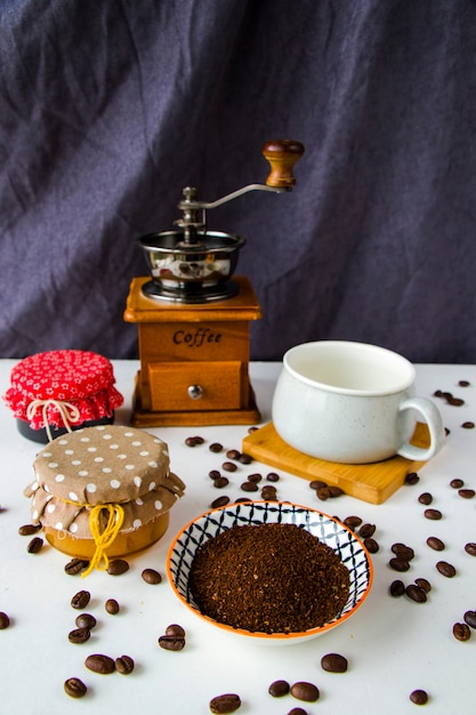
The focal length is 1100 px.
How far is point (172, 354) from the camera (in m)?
0.81
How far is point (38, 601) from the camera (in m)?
0.63
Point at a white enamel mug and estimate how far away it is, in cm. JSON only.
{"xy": [352, 404], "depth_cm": 72.2}
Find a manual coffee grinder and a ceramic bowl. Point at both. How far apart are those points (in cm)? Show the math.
Manual coffee grinder: at (198, 313), depth ~ 79.4 cm
Ceramic bowl: at (272, 515), depth ~ 67.4 cm
Offset across the image ~ 13.7 cm
Depth offset = 79.4 - 67.4 = 12.0 cm
Distance = sqrt(offset across the image**2 + depth offset**2) = sqrt(13.7**2 + 12.0**2) = 18.2 cm
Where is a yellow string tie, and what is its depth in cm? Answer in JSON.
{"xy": [104, 535], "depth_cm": 63.6}
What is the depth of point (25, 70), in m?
0.86
